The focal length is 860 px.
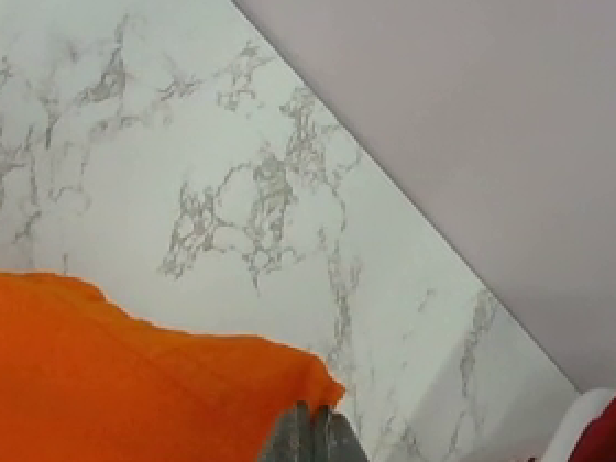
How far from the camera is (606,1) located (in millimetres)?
344

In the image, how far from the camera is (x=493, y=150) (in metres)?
0.444

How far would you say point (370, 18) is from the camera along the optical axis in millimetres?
427

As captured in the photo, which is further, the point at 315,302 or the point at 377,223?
the point at 377,223

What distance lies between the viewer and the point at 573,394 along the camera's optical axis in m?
0.566

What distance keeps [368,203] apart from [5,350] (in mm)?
248

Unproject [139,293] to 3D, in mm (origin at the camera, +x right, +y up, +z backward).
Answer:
(-81, -31, -417)

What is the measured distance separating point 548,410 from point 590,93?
24.8cm

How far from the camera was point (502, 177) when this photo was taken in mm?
457

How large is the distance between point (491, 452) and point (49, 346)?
0.941 feet

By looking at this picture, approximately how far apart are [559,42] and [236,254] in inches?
7.37

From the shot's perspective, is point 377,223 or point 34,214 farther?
point 377,223

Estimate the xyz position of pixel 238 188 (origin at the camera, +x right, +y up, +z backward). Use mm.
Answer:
(-36, 22, -455)

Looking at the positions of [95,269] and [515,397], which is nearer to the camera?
[95,269]

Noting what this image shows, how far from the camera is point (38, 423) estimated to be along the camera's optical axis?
30.2 cm

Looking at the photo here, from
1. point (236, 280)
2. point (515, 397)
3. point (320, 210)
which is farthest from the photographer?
point (515, 397)

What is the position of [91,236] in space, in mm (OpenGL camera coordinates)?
(-102, -3, -409)

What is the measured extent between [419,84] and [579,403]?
0.179m

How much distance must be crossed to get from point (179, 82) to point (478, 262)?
20.9 centimetres

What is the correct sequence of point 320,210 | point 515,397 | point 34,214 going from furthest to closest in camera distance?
point 515,397 → point 320,210 → point 34,214

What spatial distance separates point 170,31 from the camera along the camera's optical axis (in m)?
0.449

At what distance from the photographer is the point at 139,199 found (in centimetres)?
42.5

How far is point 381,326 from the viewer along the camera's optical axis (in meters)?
0.490
